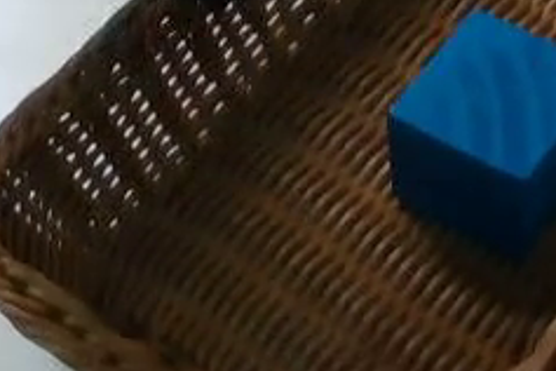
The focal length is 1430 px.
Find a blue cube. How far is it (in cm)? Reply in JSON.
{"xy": [493, 132], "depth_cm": 43.3}
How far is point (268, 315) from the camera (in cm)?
47.9
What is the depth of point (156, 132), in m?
0.497
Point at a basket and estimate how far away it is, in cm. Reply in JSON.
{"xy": [181, 217], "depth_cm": 50.2}
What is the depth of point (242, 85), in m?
0.513
